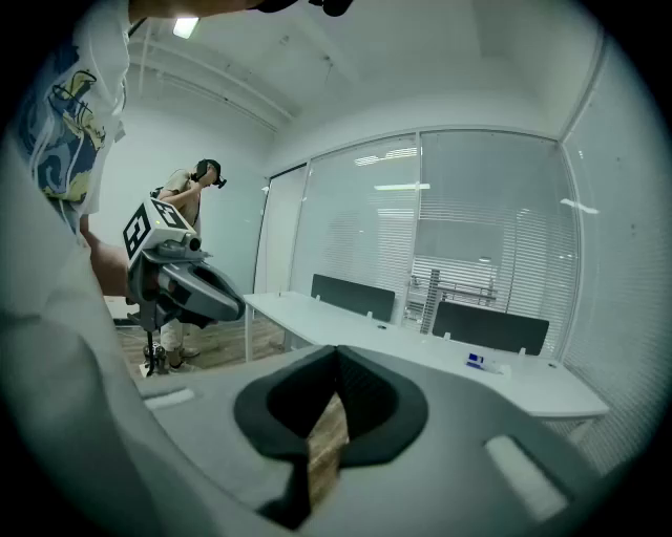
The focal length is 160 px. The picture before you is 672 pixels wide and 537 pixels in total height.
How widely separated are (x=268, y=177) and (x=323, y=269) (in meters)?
1.779

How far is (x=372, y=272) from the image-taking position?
1.192m

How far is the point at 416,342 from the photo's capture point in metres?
0.813

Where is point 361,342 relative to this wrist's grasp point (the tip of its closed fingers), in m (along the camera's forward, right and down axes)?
(0.671, 0.140, 0.339)

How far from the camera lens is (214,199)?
1.703 m

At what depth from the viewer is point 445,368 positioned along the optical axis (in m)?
0.549

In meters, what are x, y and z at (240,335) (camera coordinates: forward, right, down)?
(1.810, -1.250, 0.888)

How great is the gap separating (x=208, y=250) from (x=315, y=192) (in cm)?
156.2

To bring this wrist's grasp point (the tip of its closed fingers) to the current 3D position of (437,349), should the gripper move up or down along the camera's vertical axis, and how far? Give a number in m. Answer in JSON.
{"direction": "down", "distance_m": 0.397}

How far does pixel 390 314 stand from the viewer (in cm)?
106.8

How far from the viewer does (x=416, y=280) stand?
1.015m

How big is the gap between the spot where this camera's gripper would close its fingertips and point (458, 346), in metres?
1.057

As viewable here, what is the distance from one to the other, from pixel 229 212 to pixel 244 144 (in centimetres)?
109.9

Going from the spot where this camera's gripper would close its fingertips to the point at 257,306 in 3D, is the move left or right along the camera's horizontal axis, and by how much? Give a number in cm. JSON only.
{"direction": "left", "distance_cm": 55.2}

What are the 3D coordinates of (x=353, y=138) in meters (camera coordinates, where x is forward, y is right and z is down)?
(1.349, 0.174, -1.312)

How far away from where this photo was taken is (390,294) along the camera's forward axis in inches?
42.46

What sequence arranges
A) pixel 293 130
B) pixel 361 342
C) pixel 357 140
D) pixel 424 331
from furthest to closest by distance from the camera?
pixel 293 130, pixel 357 140, pixel 424 331, pixel 361 342

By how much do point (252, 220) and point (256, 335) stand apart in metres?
1.630

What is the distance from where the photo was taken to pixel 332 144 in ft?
4.880

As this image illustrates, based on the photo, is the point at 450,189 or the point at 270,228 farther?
the point at 270,228

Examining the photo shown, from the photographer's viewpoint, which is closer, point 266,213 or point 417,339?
point 417,339

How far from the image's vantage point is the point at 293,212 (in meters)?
1.789

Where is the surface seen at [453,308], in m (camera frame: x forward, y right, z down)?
(0.838, 0.725, 0.256)

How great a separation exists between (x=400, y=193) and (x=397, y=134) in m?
0.569

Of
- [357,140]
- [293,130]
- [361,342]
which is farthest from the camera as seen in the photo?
[293,130]

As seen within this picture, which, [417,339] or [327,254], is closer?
[417,339]

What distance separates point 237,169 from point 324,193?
1497 mm
